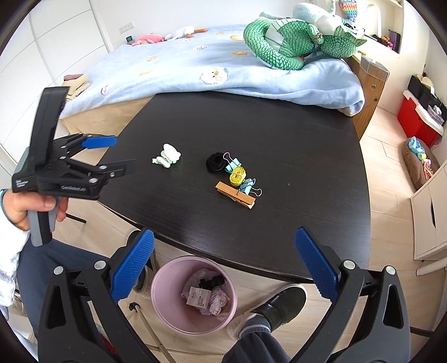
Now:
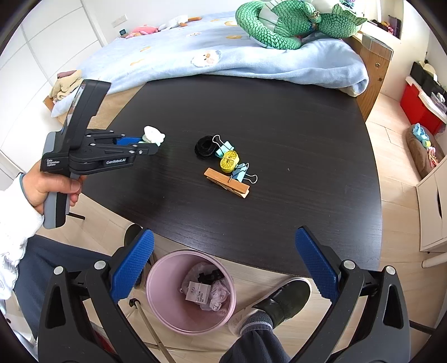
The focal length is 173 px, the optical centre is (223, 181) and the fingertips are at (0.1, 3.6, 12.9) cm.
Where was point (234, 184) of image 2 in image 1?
[242, 197]
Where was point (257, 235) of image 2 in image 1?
[261, 241]
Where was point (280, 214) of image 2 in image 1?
[281, 223]
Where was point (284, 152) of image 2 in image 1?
[285, 169]
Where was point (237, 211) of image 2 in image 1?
[244, 220]
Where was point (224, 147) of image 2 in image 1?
[233, 163]
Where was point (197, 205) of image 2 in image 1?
[208, 214]
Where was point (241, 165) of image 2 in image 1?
[248, 180]
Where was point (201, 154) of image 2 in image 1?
[212, 168]
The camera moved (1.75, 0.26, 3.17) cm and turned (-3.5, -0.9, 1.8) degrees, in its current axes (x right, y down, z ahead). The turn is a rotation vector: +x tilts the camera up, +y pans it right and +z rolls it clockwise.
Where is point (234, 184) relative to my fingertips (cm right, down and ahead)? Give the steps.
Match in image 1: (242, 197)
Lens distortion: small
With the camera's turn undone = (242, 197) rotated by (3.5, 0.9, -1.8) degrees = (245, 186)
Disparity in x = 245 - 234 = 11 px
Pixels from centre = 245 - 223 = 22 px
Depth = (focal length * move right - pixels from centre * move ahead) / disparity = (173 * 1.75 - 22 * 3.17) / 11 = (302.75 - 69.74) / 11 = 233.01 / 11 = 21.2 cm
Right of the camera = (x - centre x) * depth / focal length = (234 - 223) * 21.2 / 173 = 1.3 cm
Down from the camera = (y - centre y) * depth / focal length = (184 - 181) * 21.2 / 173 = 0.4 cm
From the fingertips = (right, down, depth) - fingertips = (1.3, 0.4, 21.2) - (0.1, 3.6, 12.9) = (1.2, -3.2, 8.3) cm
Between the fingers? no
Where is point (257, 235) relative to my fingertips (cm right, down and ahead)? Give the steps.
Match in image 1: (261, 241)
Lens distortion: small
With the camera's turn undone = (261, 241) rotated by (3.5, 0.9, -1.8) degrees = (265, 228)
Disparity in x = 265 - 257 = 8 px, too small to triangulate
Depth ~ 18.8 cm
Right of the camera ~ 4.0 cm
Down from the camera ~ 6.3 cm
From the fingertips = (right, down, depth) - fingertips = (4.0, 6.3, 18.8) - (0.1, 3.6, 12.9) = (3.9, 2.7, 5.9) cm
Between the fingers? no
